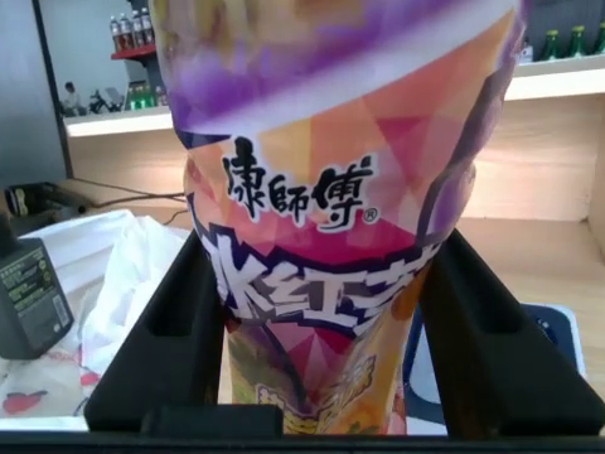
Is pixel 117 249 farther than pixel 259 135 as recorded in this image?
Yes

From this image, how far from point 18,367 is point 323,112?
16.64 inches

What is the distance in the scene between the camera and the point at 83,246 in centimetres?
44.1

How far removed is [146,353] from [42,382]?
34.2 cm

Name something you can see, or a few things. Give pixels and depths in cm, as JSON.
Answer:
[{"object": "shopping bag", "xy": [129, 273], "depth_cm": 37.4}, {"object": "bottle", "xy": [329, 252], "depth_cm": 7.4}]

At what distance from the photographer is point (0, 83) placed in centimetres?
59.5

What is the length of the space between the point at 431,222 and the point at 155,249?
0.337 metres

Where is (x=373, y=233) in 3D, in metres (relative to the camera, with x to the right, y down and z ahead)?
(0.013, 0.001, 0.073)

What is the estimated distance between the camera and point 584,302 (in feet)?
1.203

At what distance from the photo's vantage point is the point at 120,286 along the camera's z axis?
37.3 cm

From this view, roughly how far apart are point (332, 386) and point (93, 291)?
403mm

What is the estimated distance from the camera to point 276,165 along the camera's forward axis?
65 mm

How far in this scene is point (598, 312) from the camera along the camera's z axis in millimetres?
354

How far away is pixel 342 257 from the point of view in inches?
2.96

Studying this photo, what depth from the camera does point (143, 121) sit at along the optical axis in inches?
21.40

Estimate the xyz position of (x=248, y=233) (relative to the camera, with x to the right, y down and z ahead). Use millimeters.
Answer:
(-10, 1, 74)

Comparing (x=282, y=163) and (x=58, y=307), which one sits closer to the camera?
(x=282, y=163)

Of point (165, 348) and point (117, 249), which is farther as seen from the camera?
point (117, 249)
